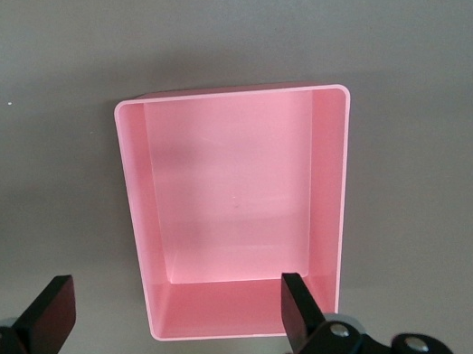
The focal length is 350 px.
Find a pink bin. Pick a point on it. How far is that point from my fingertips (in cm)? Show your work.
Where the fingertips would meet: at (177, 279), depth ≈ 16.4 cm
Pink bin: at (236, 169), depth ≈ 48.3 cm
Ahead = object depth − fingertip depth = 48.3 − 16.4 = 31.9 cm
Right of the fingertips ≈ 6.0 cm
Down from the fingertips ≈ -3.6 cm
Total distance = √(ahead² + right² + down²) = √(31.9² + 6.0² + (-3.6)²) = 32.7 cm
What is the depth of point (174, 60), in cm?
43.6
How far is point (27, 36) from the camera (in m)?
0.43
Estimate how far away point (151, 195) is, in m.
0.48
